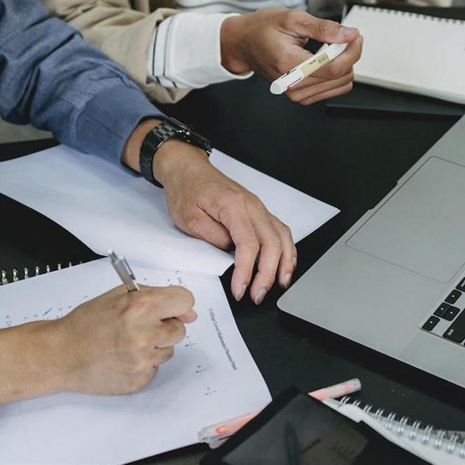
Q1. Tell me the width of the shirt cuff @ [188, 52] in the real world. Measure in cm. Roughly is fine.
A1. Approximately 6 cm.

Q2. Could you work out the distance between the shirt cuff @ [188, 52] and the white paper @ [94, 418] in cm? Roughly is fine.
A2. Looks like 38 cm.

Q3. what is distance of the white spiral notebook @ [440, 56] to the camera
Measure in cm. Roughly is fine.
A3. Roughly 112 cm from the viewpoint.

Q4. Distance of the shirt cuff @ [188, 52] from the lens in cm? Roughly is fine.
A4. 109 cm.

